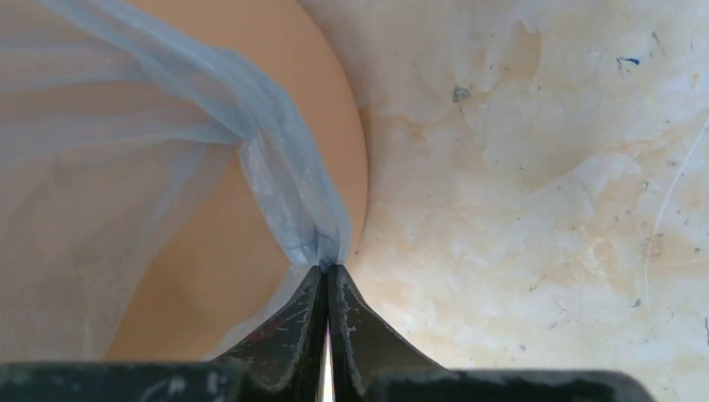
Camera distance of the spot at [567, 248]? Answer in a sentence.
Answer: Along the camera's viewing axis, the spot at [567, 248] is 178 millimeters out.
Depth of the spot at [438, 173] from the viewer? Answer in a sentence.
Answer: Looking through the camera, the spot at [438, 173] is about 202 millimeters away.
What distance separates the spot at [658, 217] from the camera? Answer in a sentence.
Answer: The spot at [658, 217] has a depth from the camera of 157 millimeters.
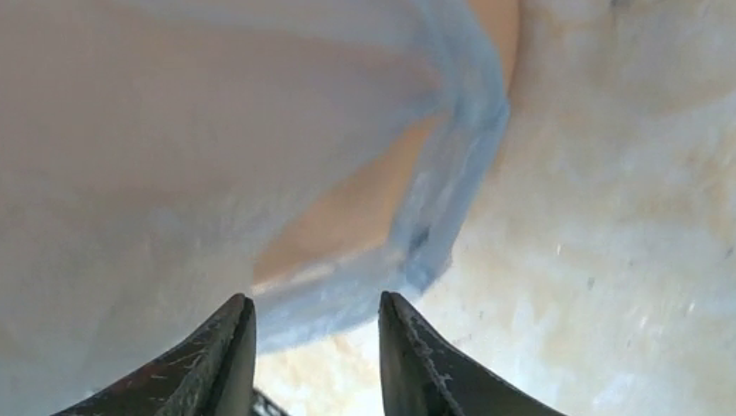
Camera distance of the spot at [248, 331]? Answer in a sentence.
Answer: Along the camera's viewing axis, the spot at [248, 331] is 126 millimeters out.
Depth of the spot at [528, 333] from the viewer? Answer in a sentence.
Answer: Looking through the camera, the spot at [528, 333] is about 273 millimeters away.
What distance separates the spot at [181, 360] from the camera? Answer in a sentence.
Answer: The spot at [181, 360] has a depth from the camera of 96 millimeters.
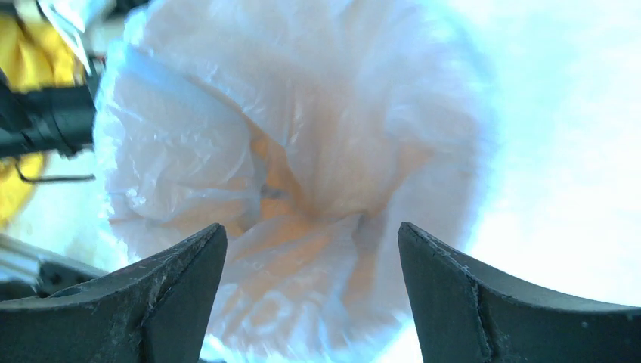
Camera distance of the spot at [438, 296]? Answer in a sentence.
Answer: Along the camera's viewing axis, the spot at [438, 296] is 102 millimeters out.
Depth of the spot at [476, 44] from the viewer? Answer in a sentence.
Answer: Looking through the camera, the spot at [476, 44] is about 379 millimeters away.
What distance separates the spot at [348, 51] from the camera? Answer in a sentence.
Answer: The spot at [348, 51] has a depth from the camera of 395 millimeters.
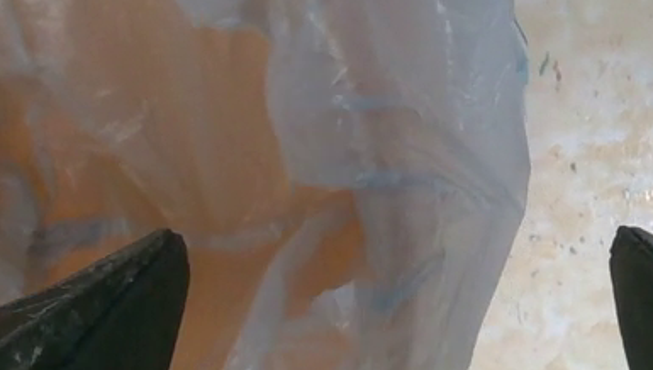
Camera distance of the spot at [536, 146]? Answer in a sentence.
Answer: Along the camera's viewing axis, the spot at [536, 146] is 364 millimeters out.
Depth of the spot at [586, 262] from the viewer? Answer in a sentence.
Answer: Looking through the camera, the spot at [586, 262] is about 366 millimeters away.
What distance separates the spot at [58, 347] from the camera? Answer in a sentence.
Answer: The spot at [58, 347] has a depth from the camera of 100 millimeters.
